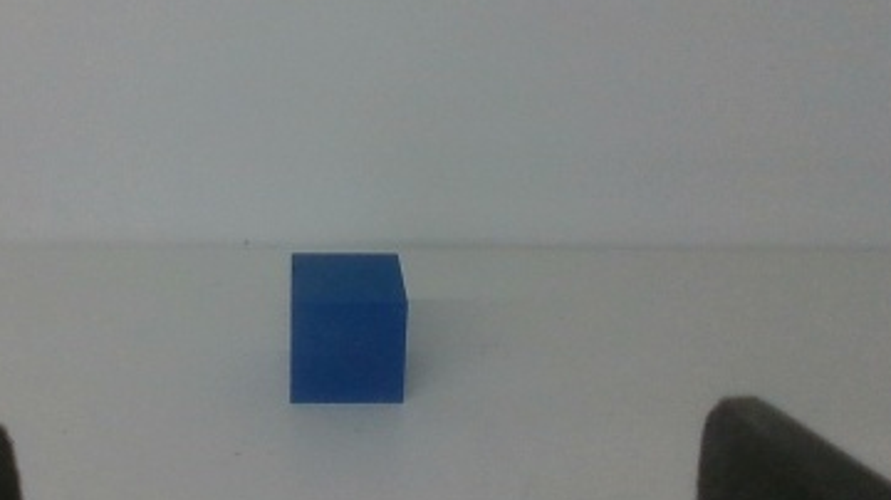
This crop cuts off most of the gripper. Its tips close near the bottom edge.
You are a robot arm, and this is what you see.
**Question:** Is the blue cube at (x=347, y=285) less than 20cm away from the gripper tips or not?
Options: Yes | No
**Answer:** No

